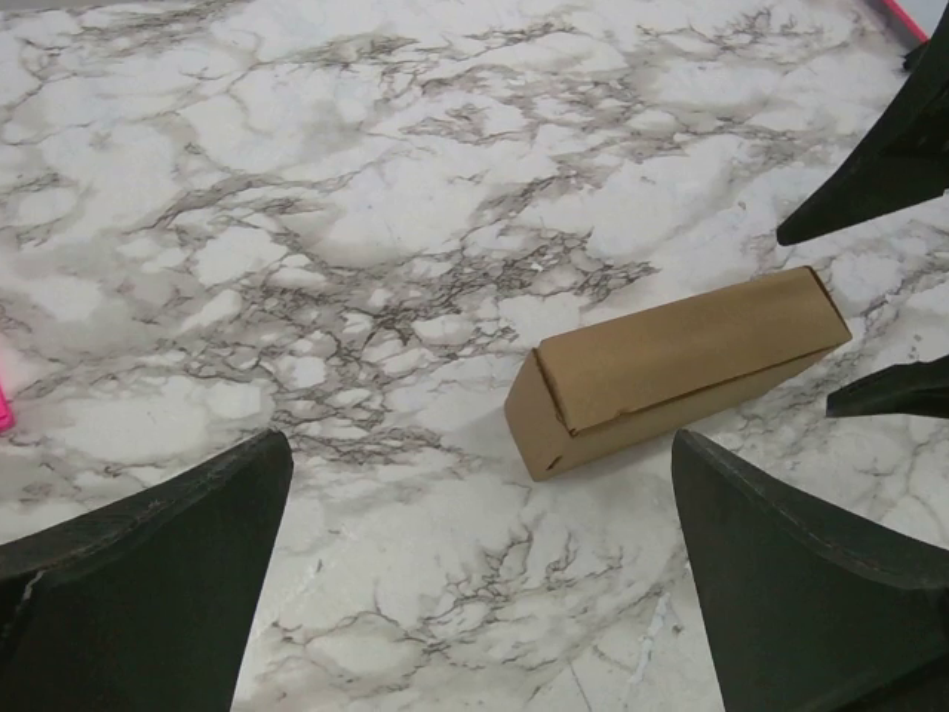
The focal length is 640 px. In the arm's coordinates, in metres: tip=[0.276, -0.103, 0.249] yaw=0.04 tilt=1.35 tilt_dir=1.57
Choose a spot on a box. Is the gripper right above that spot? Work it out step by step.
Box: pixel (645, 371)
Where the gripper would land: (433, 589)
Gap right in the image ≈ 0.098 m
Gap up in the image ≈ 0.092 m
Image right, in the arm's axes = (cos(yaw), sin(yaw)) = (cos(0.04), sin(0.04)) = (0.999, 0.040)
Image up, in the arm's axes = (-sin(yaw), cos(yaw)) = (-0.040, 0.999)
Move = gap right × image right + gap up × image up = 0.098 × (0.999, 0.040) + 0.092 × (-0.040, 0.999) = (0.094, 0.096) m
New position = tip + move = (0.276, -0.103) + (0.094, 0.096) = (0.370, -0.007) m
Length of the move = √(0.094² + 0.096²) = 0.134 m
Lined up (within 0.02 m)? 0.134 ≥ 0.02, so no
